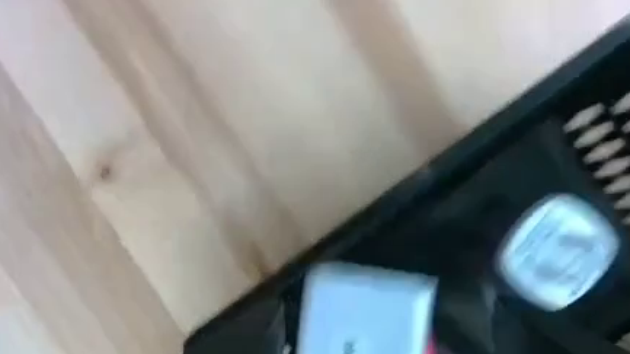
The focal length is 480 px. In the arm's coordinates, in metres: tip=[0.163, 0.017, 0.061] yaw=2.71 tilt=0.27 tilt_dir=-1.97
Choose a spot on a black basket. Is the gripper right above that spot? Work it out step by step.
Black basket: pixel (601, 137)
Where the gripper would land: (394, 308)
Error right in the picture ~ 0.074 m
Error up in the picture ~ 0.050 m
Picture right, in the arm's axes = (cos(yaw), sin(yaw)) = (cos(2.71), sin(2.71)) = (-0.908, 0.418)
Picture up, in the arm's axes = (-sin(yaw), cos(yaw)) = (-0.418, -0.908)
Move = error right * picture right + error up * picture up = 0.074 * (-0.908, 0.418) + 0.050 * (-0.418, -0.908) = (-0.088, -0.014) m
New position = tip + move = (0.163, 0.017) + (-0.088, -0.014) = (0.075, 0.003) m
Distance to move = sqrt((-0.088)**2 + (-0.014)**2) = 0.089 m
Lined up (within 0.02 m)? 0.089 >= 0.02, so no
